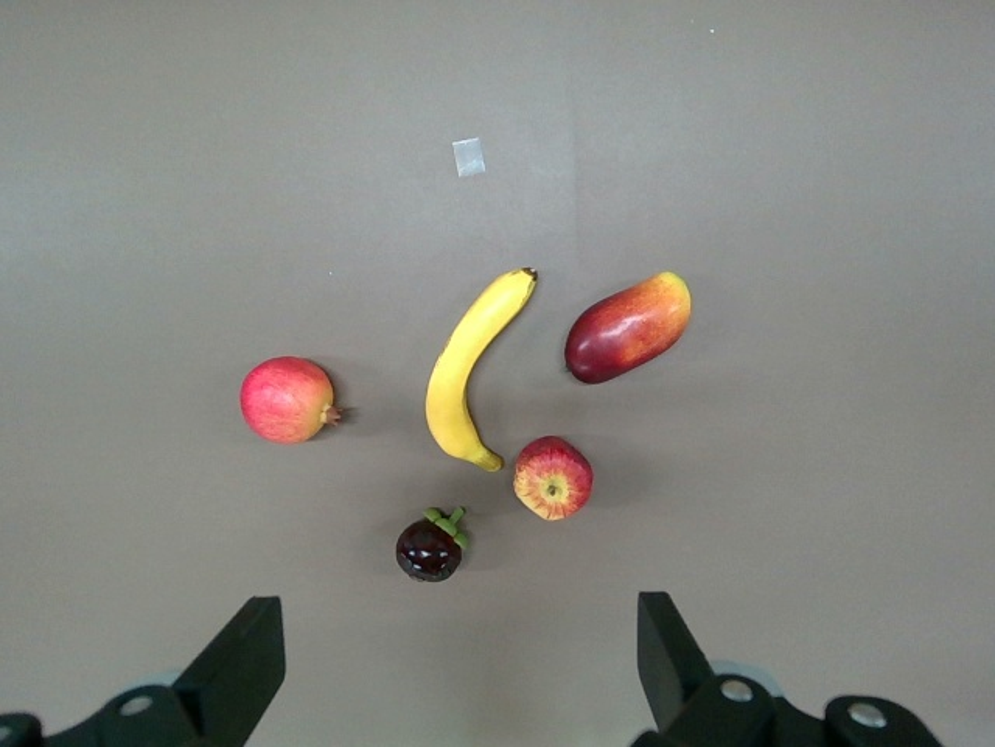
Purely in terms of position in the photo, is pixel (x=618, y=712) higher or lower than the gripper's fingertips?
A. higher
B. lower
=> B.
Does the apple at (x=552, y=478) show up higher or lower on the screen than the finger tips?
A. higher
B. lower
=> A.
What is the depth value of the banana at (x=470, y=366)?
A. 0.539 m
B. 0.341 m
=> A.
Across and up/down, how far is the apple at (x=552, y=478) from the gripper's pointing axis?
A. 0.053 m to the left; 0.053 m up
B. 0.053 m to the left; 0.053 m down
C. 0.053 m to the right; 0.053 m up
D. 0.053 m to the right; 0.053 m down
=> D.
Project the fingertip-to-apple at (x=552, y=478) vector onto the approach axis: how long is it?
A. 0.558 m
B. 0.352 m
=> B.
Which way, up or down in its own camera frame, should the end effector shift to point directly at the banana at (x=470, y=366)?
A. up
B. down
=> A.
